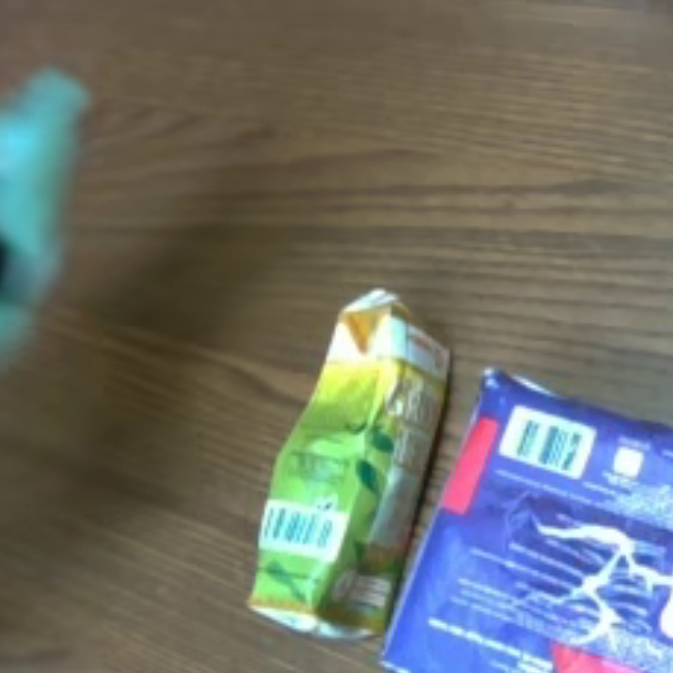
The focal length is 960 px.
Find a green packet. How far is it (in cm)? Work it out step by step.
Position in the image: (351, 462)
Endpoints: (310, 629), (393, 299)
Size in the image = sqrt((393 - 310)^2 + (629 - 299)^2) = 340 px
Actual size ≈ 13.6 cm
Depth = focal length * actual size / size in the image = 960 * 13.6 / 340 = 38.4 cm
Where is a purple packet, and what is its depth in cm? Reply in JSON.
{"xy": [627, 527], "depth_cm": 32.7}
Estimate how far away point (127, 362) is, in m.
0.491
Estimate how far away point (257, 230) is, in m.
0.480
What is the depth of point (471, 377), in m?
0.425
